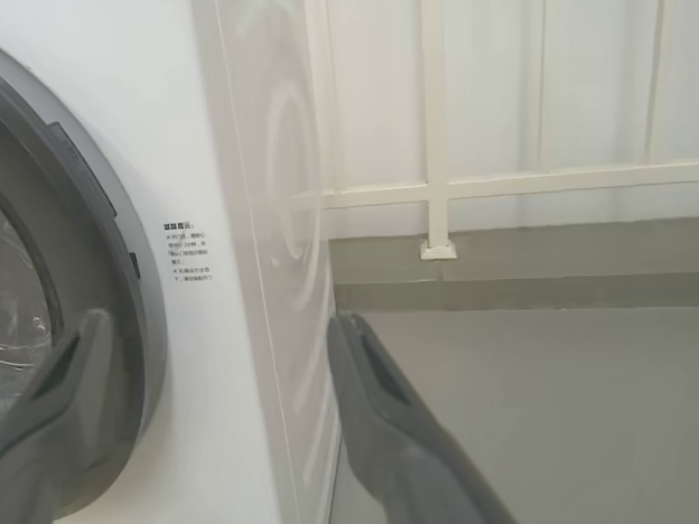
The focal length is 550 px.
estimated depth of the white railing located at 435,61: 1.216 meters
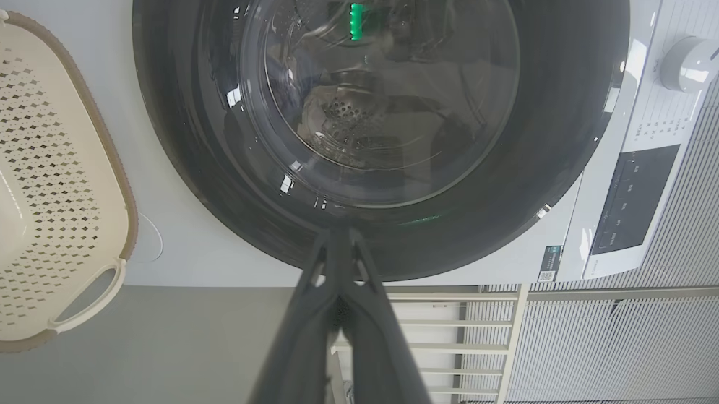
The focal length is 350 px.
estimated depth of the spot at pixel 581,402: 1.958 meters
